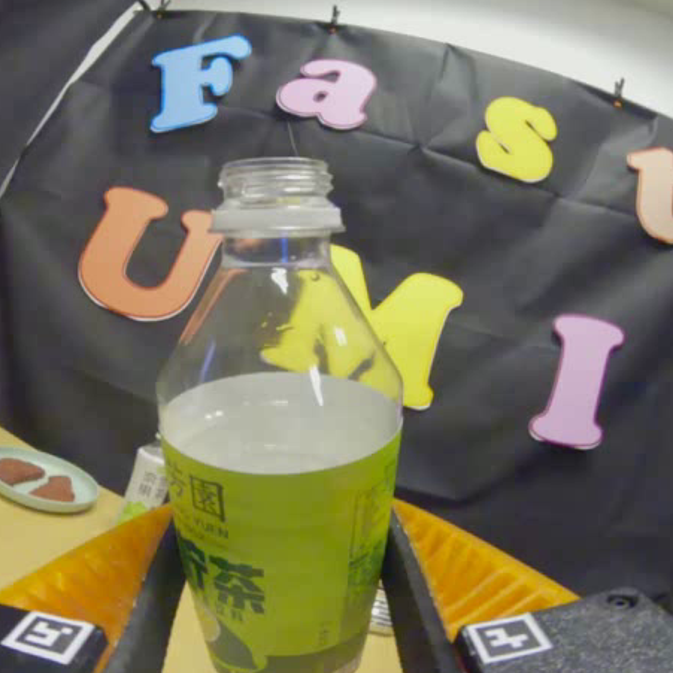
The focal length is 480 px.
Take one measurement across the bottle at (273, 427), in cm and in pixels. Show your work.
Physical span ≈ 5.7 cm
Edges: (160, 427), (400, 427)
Span in pixels = 400 - 160 = 240 px
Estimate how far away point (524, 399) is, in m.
0.773
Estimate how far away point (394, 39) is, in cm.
104.8
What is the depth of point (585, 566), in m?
0.640
